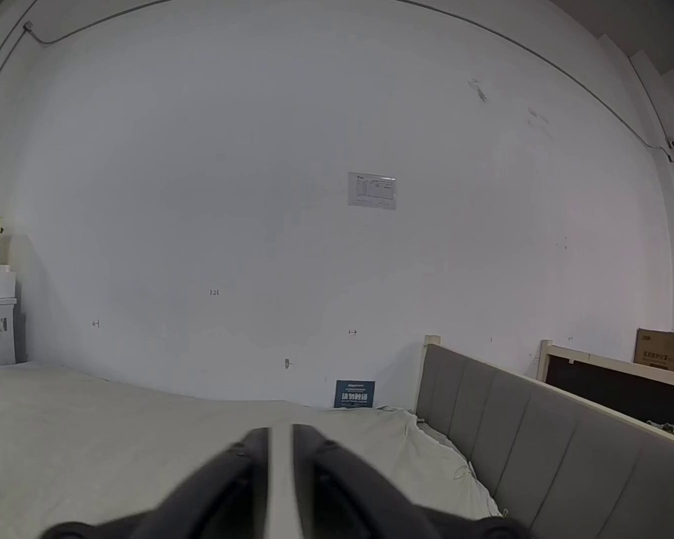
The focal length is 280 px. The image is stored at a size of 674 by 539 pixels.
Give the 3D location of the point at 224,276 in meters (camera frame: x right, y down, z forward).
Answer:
(-0.481, 0.025, 1.152)

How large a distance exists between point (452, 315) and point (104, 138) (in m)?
2.058

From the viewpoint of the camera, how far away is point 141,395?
0.883m

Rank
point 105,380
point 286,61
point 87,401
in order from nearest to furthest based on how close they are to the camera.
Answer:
point 87,401 < point 105,380 < point 286,61

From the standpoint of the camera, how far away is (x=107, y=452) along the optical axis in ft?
1.511

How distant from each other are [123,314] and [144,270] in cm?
24.1

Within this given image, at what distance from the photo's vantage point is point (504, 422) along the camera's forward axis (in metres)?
0.568

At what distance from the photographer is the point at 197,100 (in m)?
1.206

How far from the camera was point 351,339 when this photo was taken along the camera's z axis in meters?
1.209

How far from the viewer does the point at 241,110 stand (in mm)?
1234

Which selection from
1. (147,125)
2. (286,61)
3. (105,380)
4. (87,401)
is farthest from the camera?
(286,61)

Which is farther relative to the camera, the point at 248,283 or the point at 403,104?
the point at 403,104

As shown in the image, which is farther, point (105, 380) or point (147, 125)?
point (147, 125)

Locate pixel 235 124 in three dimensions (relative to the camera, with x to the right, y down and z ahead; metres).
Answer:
(-0.458, -0.722, 1.222)

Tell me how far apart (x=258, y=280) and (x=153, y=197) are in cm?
66.3

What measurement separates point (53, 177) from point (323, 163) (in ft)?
5.215

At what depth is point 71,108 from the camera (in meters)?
1.086

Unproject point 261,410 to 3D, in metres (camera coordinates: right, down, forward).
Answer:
(-0.283, 0.550, 0.988)

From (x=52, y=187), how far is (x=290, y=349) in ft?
5.508

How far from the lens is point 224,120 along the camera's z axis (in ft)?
3.990

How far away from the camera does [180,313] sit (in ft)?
3.620

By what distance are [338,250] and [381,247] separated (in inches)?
7.60

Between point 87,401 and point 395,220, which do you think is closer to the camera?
point 87,401
